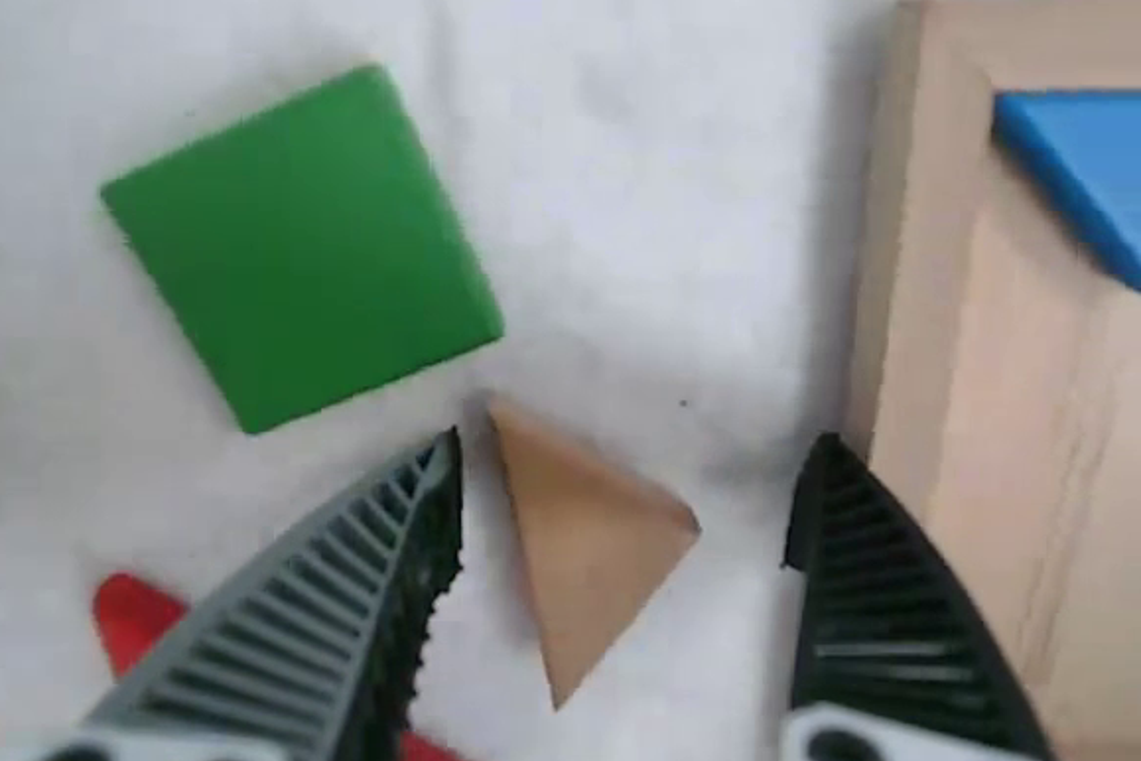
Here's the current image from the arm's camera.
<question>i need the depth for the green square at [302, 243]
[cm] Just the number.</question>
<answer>10.4</answer>
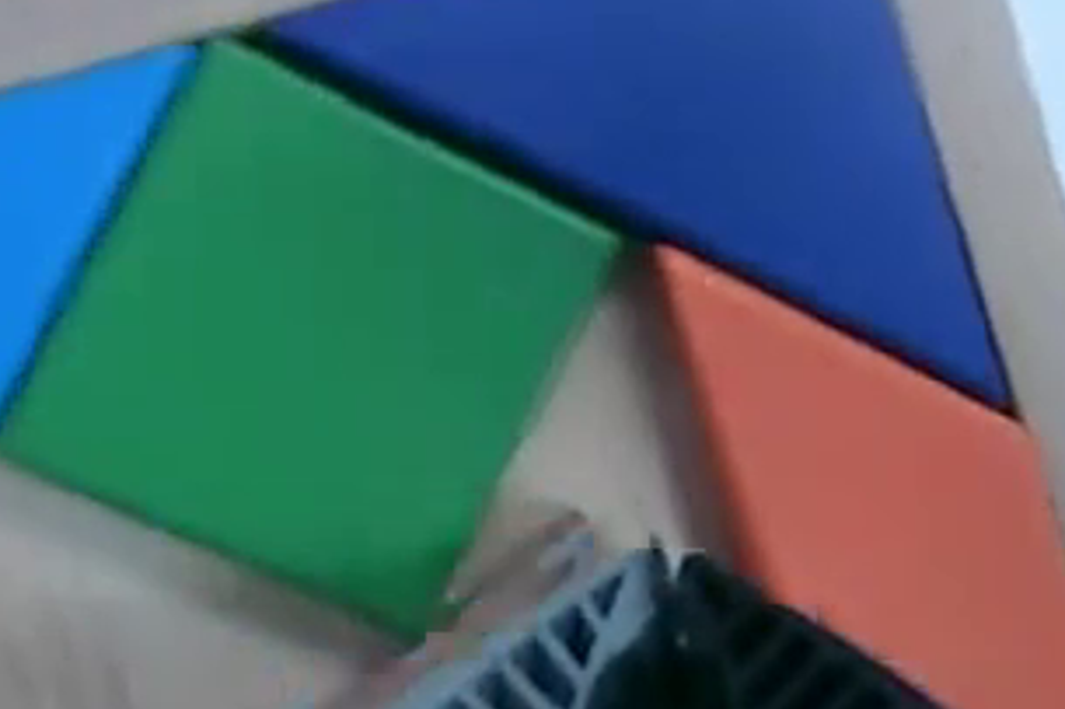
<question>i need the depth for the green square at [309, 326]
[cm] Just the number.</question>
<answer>12.3</answer>
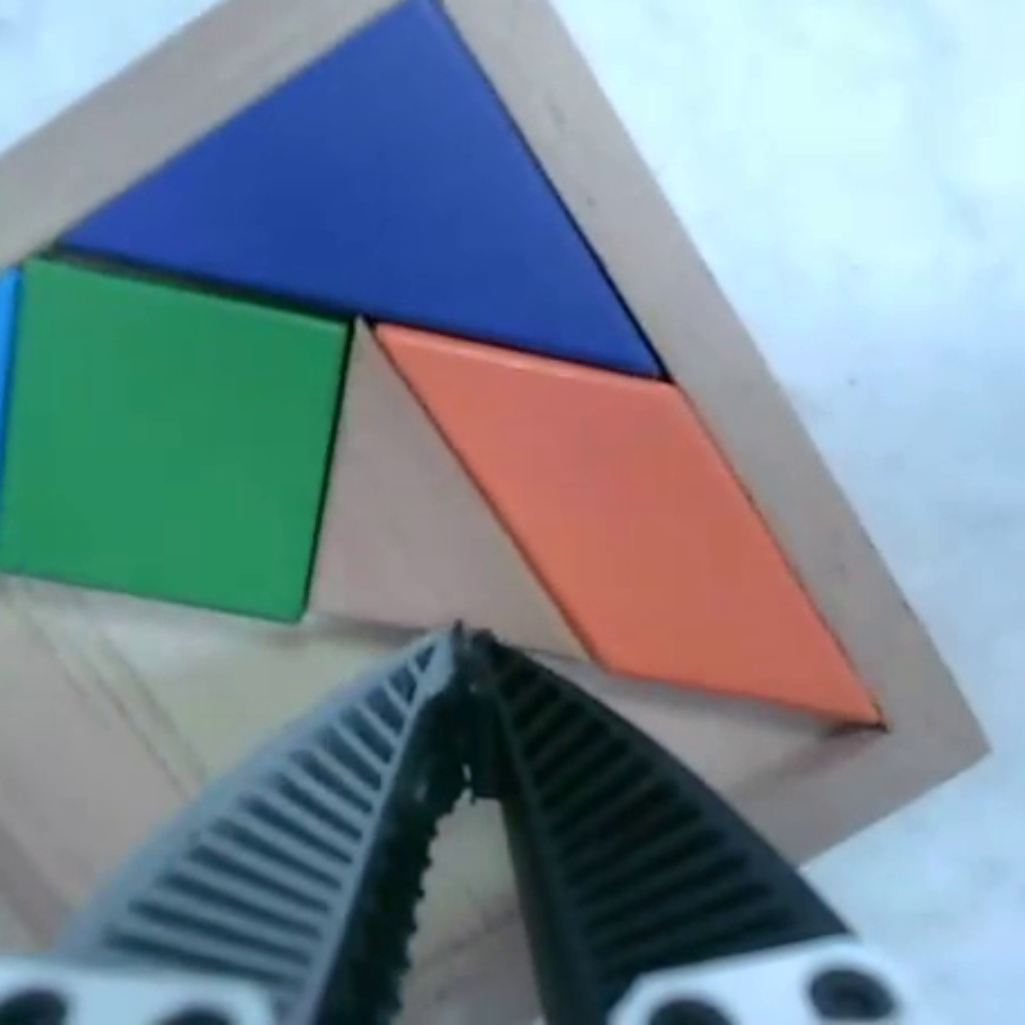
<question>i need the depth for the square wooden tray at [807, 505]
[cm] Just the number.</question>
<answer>11.8</answer>
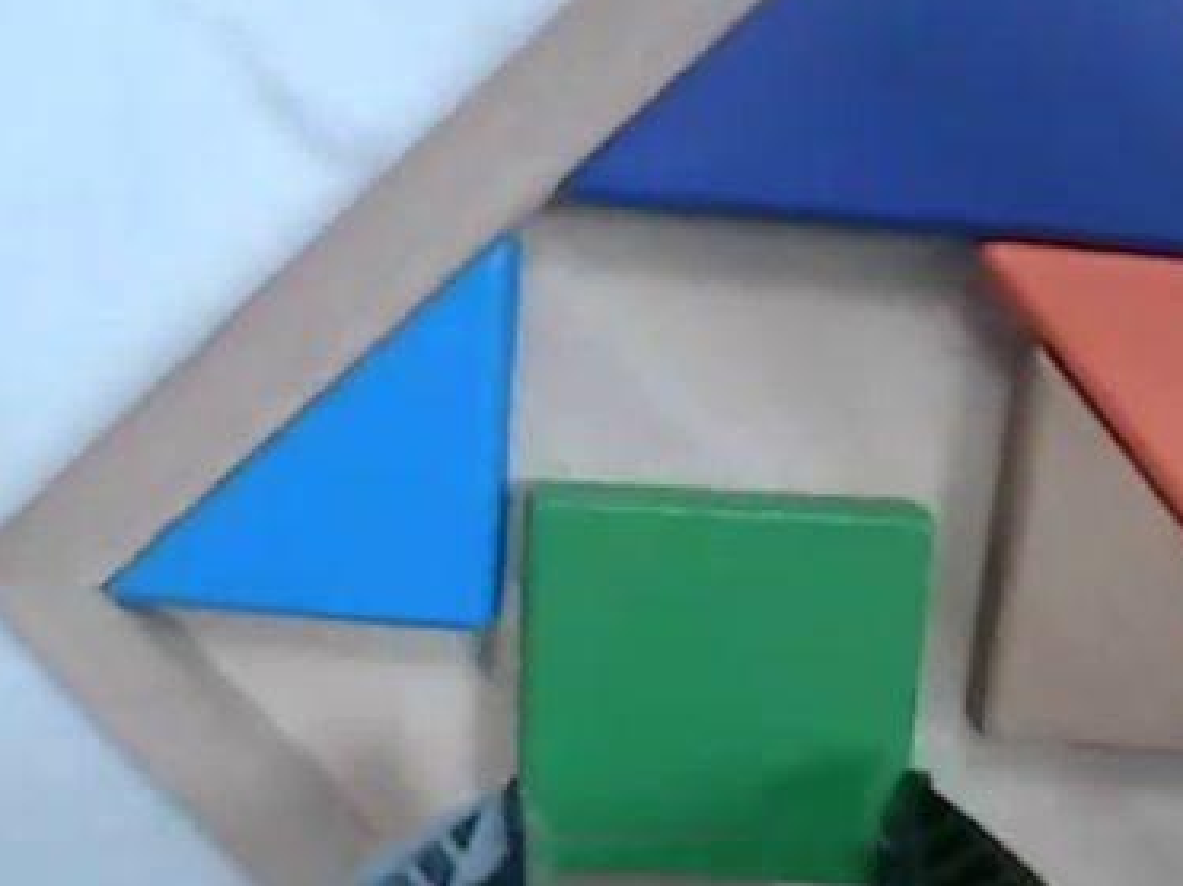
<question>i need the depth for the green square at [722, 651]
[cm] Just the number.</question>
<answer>12.6</answer>
